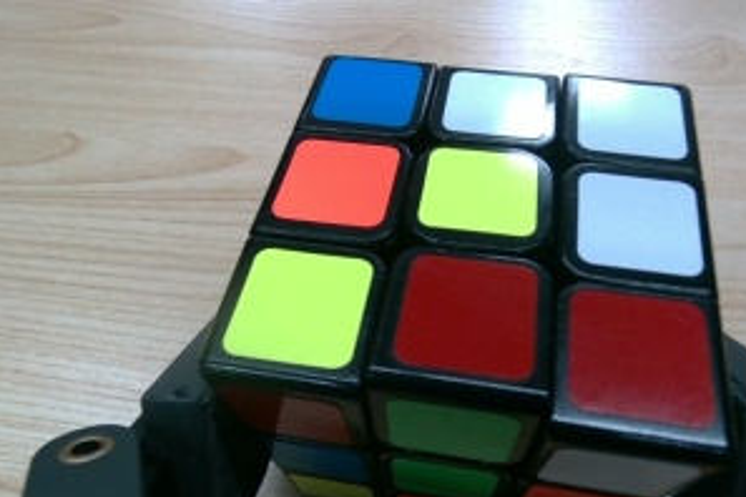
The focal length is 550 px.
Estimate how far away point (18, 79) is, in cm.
17.9
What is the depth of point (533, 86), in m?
0.075
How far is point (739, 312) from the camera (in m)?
0.126
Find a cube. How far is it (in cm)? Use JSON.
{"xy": [282, 355], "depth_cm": 5.5}
